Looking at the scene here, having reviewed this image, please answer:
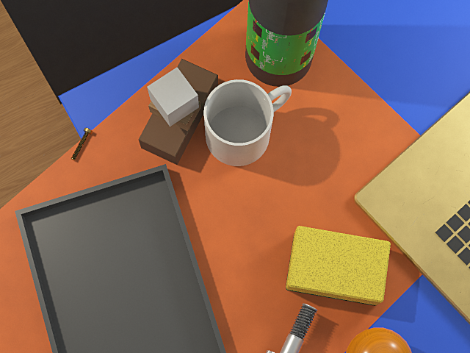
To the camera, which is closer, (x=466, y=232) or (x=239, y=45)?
(x=466, y=232)

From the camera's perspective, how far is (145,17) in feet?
5.052

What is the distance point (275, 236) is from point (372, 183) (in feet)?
0.449

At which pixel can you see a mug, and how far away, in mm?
(241, 120), 1020 mm

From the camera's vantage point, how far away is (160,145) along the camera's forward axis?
3.195 ft

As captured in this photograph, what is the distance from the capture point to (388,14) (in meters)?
1.066

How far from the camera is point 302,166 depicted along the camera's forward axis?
1.010 m

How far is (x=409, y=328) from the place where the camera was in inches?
37.82

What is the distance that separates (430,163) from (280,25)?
27.9cm

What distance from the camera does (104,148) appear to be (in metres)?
1.013

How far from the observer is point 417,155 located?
1003 mm

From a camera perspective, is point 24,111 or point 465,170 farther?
point 24,111

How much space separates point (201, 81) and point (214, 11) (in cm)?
71.9

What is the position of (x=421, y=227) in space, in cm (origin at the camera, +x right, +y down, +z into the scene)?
(22.8, 6.2, 97.9)

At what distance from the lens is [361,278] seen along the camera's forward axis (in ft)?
3.065

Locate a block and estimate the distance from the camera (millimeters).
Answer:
(173, 96), 921 millimeters

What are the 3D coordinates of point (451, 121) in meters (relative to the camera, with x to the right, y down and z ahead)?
(0.274, -0.069, 1.015)

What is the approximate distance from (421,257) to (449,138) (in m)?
0.156

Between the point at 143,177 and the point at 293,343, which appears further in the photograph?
the point at 143,177
